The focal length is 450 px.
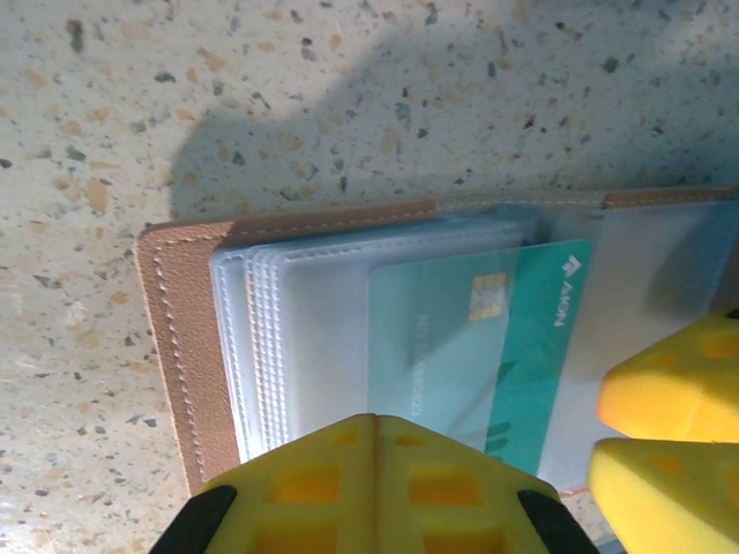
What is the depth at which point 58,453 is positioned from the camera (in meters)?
0.094

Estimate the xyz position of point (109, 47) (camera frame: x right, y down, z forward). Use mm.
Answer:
(-40, -35, 69)

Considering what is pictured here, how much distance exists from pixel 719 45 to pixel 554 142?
0.049 m

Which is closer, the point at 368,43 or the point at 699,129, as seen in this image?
the point at 368,43

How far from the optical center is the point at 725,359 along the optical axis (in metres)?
0.102

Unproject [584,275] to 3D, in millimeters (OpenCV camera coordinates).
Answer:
(54, 0, 112)

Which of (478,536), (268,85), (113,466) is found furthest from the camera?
(113,466)

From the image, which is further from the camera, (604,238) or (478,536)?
(604,238)

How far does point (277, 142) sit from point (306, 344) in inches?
1.58

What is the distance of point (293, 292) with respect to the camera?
8.7cm

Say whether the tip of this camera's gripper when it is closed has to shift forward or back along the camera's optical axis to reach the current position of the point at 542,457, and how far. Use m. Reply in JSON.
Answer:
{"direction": "forward", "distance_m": 0.041}

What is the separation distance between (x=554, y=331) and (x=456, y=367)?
0.028 meters

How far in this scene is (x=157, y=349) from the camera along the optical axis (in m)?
0.092

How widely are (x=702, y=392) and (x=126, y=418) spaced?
128 millimetres

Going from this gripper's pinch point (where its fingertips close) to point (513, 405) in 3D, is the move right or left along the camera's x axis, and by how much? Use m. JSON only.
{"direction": "right", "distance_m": 0.037}

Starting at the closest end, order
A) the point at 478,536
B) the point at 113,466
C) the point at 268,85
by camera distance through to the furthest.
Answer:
1. the point at 478,536
2. the point at 268,85
3. the point at 113,466

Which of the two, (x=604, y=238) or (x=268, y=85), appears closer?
(x=268, y=85)

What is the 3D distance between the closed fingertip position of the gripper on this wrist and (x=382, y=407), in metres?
0.013

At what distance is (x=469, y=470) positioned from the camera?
0.226 feet

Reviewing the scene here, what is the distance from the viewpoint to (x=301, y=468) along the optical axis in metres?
0.071

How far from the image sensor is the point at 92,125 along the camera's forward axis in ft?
0.237

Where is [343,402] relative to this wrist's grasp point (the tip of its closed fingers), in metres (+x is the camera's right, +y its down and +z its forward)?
(-0.007, -0.006, 0.008)

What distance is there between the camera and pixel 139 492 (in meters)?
0.105

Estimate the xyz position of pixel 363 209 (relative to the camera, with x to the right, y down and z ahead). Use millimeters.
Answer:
(-1, -14, 94)

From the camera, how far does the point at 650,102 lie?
10.8 centimetres

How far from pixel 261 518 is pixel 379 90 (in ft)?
0.243

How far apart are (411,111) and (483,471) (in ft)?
0.218
